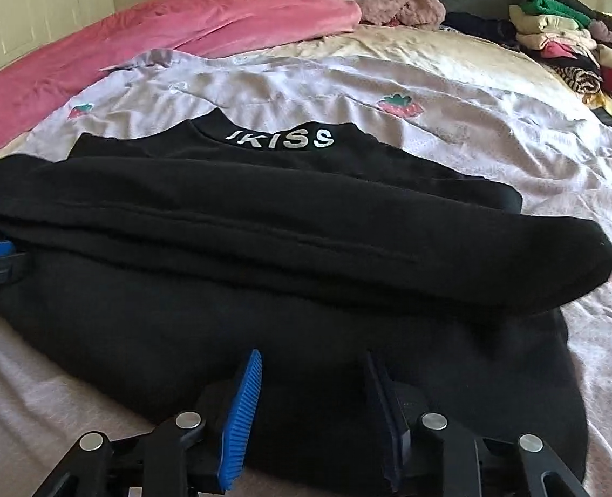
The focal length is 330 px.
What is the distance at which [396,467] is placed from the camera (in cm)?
6.2

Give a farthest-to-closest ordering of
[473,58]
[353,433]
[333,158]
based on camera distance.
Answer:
[473,58]
[333,158]
[353,433]

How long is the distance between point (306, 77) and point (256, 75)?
6.7cm

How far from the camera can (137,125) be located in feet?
1.12

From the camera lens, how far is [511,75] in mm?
664

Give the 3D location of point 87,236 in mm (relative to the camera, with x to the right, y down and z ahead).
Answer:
(-128, -10, 164)

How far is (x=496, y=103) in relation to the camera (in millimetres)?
379

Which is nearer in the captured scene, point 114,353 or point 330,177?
point 114,353

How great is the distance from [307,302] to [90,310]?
109mm

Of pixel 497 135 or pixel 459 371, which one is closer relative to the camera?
pixel 459 371

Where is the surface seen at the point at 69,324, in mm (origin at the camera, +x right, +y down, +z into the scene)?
(-121, 36, 135)

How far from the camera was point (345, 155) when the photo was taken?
9.97 inches

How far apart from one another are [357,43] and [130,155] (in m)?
0.76

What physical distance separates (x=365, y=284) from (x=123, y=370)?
4.36 inches

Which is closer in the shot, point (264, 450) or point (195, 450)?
point (195, 450)

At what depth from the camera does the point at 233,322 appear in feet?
0.43

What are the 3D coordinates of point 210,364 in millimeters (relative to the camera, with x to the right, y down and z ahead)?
(-38, 45, 122)

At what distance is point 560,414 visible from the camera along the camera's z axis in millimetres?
90

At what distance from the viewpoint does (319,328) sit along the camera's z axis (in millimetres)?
129

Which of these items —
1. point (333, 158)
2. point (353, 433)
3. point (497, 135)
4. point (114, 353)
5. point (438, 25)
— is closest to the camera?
point (353, 433)

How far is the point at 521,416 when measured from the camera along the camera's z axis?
0.09 meters

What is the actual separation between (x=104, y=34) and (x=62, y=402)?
48.85 inches

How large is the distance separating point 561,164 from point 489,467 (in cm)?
33.3
